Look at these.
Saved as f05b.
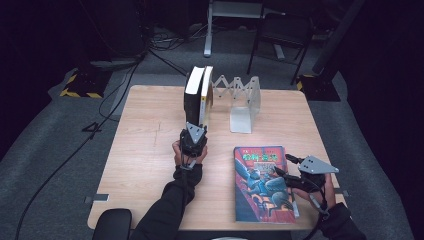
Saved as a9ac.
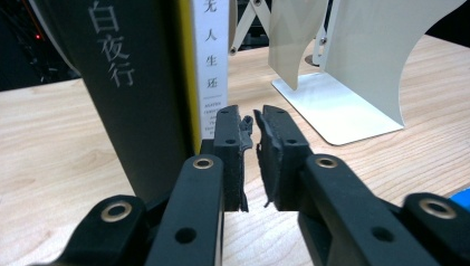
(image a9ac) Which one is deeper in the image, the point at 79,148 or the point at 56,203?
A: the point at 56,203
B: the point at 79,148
B
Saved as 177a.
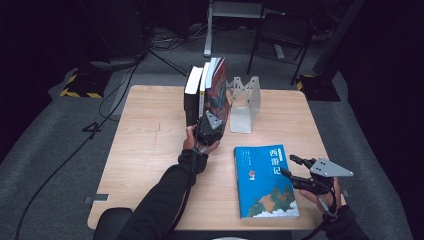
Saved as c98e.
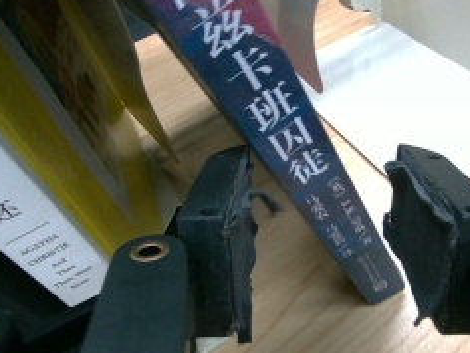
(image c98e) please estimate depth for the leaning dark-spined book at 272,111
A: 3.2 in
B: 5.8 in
A
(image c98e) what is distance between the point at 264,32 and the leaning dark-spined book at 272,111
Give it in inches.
0.6 in
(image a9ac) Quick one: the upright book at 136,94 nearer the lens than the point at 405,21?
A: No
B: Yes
B
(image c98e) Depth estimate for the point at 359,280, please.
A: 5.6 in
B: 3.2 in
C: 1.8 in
A
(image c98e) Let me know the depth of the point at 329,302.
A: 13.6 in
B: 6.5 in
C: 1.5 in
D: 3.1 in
B
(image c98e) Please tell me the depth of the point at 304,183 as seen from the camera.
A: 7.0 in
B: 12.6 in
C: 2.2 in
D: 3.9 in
D
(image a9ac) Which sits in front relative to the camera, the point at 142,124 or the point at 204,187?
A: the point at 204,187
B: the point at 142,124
A
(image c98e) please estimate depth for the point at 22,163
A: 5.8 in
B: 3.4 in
B
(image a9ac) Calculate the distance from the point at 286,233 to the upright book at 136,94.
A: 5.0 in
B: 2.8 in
A
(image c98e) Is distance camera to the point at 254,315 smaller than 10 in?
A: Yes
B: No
A
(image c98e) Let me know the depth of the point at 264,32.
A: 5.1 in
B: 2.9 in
B
